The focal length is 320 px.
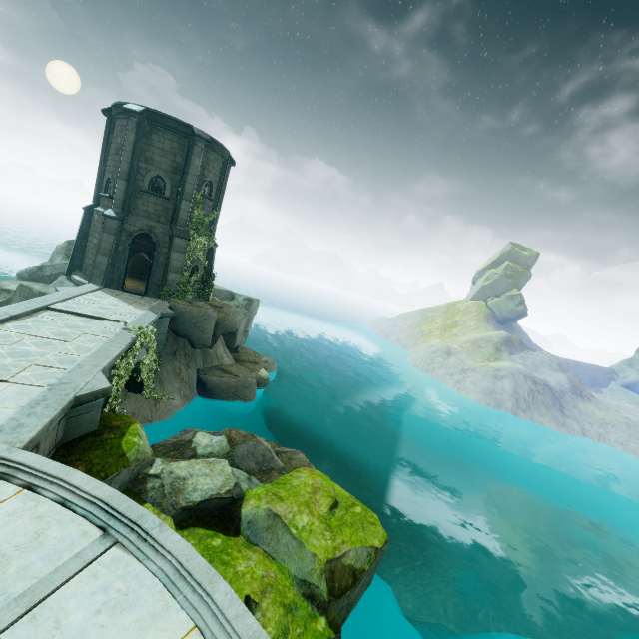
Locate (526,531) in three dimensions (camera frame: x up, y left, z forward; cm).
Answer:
(-1659, -1620, 2498)

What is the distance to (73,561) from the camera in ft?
12.6

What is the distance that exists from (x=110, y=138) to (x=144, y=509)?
21466 mm

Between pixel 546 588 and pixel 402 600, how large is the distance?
12639 mm

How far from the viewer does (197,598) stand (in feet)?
12.4

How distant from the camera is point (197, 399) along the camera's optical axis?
1900 centimetres

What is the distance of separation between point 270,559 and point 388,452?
26100 millimetres

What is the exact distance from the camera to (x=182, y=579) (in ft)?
12.9

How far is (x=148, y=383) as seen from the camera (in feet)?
51.0

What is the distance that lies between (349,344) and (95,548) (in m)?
59.7

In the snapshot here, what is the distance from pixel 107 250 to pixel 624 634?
33.6 m

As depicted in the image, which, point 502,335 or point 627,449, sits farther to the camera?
point 502,335

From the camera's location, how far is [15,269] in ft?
244

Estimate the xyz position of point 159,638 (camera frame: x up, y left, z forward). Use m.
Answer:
(-3.37, 1.69, 3.38)

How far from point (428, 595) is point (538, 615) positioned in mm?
7132

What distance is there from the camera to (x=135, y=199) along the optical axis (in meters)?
17.8

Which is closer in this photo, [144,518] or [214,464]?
[144,518]

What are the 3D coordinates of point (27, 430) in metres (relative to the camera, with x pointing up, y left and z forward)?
(-1.92, 5.05, 5.52)

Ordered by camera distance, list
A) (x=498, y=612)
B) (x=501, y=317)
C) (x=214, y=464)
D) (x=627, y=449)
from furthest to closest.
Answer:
(x=501, y=317), (x=627, y=449), (x=498, y=612), (x=214, y=464)

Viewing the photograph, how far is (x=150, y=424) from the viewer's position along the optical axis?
15258 mm

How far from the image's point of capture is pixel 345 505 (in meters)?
9.40

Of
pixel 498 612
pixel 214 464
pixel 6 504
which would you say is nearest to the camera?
pixel 6 504
